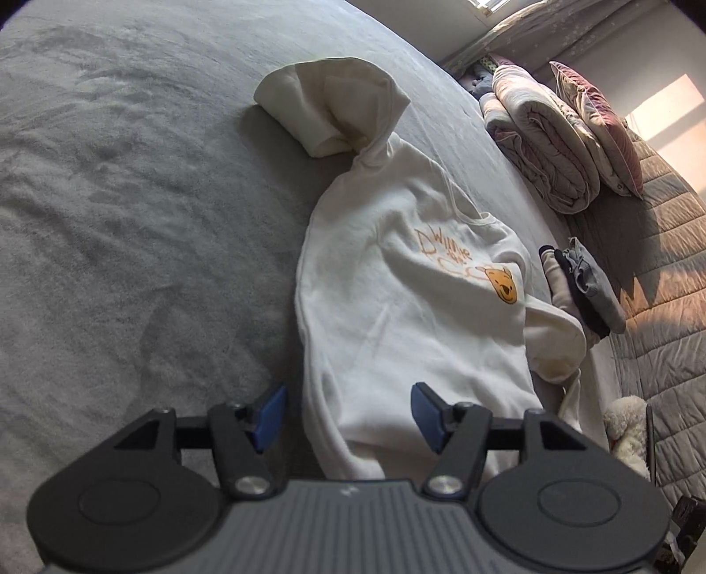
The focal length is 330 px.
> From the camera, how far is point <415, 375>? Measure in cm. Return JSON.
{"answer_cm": 21.2}
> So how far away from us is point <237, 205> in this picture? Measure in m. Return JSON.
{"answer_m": 0.203}
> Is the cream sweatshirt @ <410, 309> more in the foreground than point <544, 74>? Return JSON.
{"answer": true}
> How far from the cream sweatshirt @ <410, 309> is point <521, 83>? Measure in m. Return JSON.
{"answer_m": 1.219}
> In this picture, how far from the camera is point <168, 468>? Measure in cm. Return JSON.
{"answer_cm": 6.0}
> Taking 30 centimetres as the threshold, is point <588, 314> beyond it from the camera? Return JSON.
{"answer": true}
